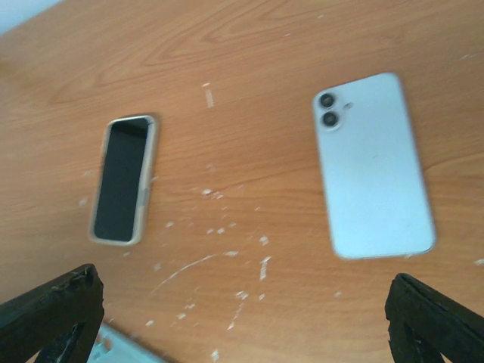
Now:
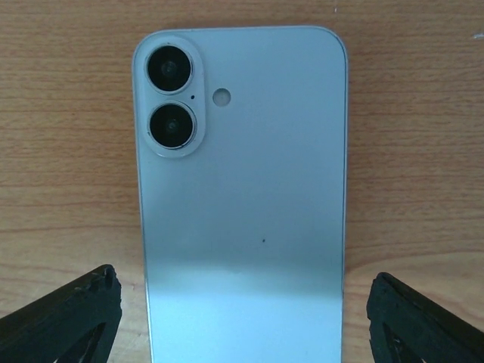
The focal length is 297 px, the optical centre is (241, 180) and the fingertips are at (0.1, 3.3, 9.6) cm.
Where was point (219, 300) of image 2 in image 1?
[359, 188]
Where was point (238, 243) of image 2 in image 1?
[364, 160]
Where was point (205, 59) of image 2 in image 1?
[340, 94]
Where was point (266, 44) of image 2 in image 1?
[363, 83]
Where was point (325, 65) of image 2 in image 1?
[389, 84]
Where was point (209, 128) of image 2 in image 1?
[345, 117]
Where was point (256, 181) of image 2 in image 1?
[368, 133]
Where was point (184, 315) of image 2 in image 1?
[344, 198]
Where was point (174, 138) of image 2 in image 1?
[331, 123]
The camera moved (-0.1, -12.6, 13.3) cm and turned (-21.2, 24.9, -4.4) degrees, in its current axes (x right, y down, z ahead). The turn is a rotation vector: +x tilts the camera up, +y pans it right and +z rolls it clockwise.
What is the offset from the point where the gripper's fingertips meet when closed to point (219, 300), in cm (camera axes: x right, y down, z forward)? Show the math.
In image 1: (359, 188)
Lens distortion: small
Without the rotation = (359, 188) rotated by (21.2, -24.9, 4.4) degrees = (229, 80)
Disparity in y = 80 - 300 = -220 px
Pixels from centre = 80 - 180 = -100 px
Depth = (focal length * move down - pixels from centre * move ahead) / disparity = (297 * (-12.6) - (-100) * 13.3) / (-220) = (-3742.2 - (-1330)) / (-220) = -2412.2 / (-220) = 11.0 cm
Right of the camera = (x - centre x) * depth / focal length = (219 - 241) * 11.0 / 297 = -0.8 cm
Down from the camera = (y - centre y) * depth / focal length = (300 - 180) * 11.0 / 297 = 4.4 cm
Offset = (right, down, depth) - fingertips = (-0.8, 4.4, 11.0) - (0.1, 3.3, 9.6) = (-0.9, 1.1, 1.4) cm
Between the fingers? maybe
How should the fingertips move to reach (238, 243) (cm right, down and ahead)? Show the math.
In image 1: (364, 160)
Lens distortion: small
Without the rotation = (364, 160) rotated by (21.2, -24.9, 4.4) degrees = (237, 51)
Disparity in y = 51 - 243 = -192 px
Pixels from centre = 51 - 180 = -129 px
Depth = (focal length * move down - pixels from centre * move ahead) / disparity = (297 * (-12.6) - (-129) * 13.3) / (-192) = (-3742.2 - (-1715.7)) / (-192) = -2026.5 / (-192) = 10.6 cm
Right of the camera = (x - centre x) * depth / focal length = (238 - 241) * 10.6 / 297 = -0.1 cm
Down from the camera = (y - centre y) * depth / focal length = (243 - 180) * 10.6 / 297 = 2.2 cm
Offset = (right, down, depth) - fingertips = (-0.1, 2.2, 10.6) - (0.1, 3.3, 9.6) = (-0.2, -1.1, 1.0) cm
Between the fingers? maybe
